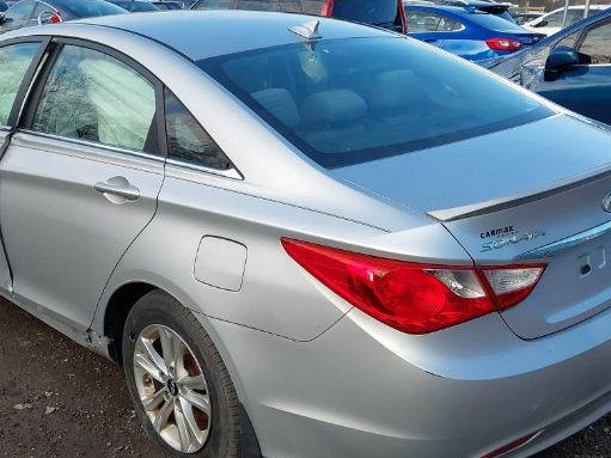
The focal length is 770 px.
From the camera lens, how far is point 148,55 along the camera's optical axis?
2.95 m

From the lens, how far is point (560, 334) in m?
2.34

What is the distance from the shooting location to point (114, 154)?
2.94m

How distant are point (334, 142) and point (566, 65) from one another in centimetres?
431

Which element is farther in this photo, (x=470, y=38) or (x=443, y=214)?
(x=470, y=38)

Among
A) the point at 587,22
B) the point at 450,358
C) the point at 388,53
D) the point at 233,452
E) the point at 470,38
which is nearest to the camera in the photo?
the point at 450,358

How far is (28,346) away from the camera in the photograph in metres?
3.88

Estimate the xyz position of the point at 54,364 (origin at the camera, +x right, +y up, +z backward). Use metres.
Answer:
(-1.23, -0.66, -3.69)

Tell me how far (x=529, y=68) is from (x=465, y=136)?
4.59 metres

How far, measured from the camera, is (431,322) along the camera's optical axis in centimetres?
212

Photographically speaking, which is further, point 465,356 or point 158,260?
point 158,260

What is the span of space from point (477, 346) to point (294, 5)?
7083mm

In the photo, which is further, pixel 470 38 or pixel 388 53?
pixel 470 38

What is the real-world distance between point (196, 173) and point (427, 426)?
111cm

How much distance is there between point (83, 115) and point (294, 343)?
154cm

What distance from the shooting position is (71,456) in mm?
2956

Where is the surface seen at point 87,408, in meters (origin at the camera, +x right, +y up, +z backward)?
(-0.95, -0.79, -3.31)

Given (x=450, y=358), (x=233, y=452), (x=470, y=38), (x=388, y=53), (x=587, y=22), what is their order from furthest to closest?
(x=470, y=38) → (x=587, y=22) → (x=388, y=53) → (x=233, y=452) → (x=450, y=358)

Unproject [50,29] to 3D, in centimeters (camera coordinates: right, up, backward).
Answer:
(-119, 93, -353)

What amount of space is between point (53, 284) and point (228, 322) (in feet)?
4.03

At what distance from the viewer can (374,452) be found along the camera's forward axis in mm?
2240

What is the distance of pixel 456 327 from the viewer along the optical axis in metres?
2.14

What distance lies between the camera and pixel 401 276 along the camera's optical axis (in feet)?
6.90
